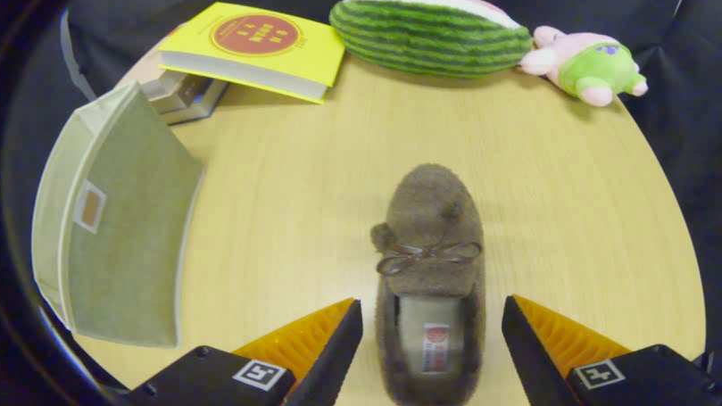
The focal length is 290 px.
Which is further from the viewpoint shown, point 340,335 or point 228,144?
point 228,144

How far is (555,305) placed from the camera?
0.20 metres

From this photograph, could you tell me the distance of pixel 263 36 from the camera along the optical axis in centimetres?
33.9

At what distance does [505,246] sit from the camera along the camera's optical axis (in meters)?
0.24

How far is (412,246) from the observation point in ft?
0.59

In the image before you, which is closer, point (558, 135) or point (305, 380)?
point (305, 380)

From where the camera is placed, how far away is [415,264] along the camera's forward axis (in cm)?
17.2

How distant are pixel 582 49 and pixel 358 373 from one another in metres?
0.50

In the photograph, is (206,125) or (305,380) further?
(206,125)

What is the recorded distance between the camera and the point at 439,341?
14.5 centimetres

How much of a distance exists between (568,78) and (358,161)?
32.4cm

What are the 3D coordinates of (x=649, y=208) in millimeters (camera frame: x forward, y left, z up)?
(230, -366, -15)

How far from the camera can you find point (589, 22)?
379 millimetres

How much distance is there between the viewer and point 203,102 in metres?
0.38

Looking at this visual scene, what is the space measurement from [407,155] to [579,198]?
0.20m

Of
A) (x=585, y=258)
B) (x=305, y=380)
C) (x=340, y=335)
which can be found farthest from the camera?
(x=585, y=258)

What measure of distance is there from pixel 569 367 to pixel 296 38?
491 millimetres

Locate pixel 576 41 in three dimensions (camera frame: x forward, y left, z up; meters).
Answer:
(0.251, -0.284, 0.264)

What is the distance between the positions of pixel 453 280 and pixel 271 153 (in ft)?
0.89

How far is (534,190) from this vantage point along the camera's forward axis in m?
0.26

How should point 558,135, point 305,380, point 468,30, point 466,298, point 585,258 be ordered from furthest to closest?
point 558,135
point 468,30
point 585,258
point 466,298
point 305,380

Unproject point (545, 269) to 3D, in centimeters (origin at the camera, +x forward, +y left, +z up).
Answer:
(21.8, -16.5, -7.5)

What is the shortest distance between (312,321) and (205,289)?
210 millimetres
